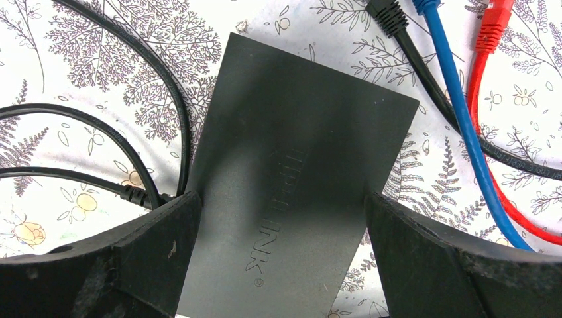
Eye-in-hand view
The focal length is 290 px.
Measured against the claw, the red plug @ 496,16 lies right.
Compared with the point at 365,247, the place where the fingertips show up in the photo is higher.
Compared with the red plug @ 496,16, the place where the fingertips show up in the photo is lower.
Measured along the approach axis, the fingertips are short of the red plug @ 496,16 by 7.1 cm.
